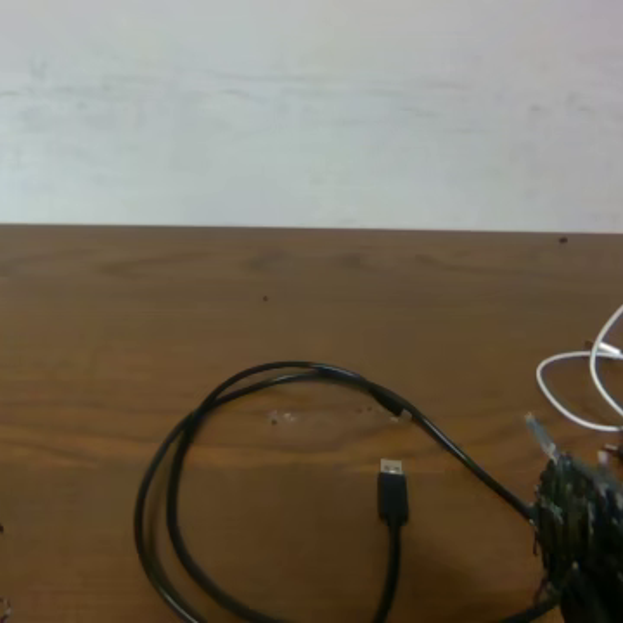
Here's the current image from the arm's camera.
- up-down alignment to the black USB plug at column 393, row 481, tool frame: 0.14 m down
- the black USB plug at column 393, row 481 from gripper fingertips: 0.24 m
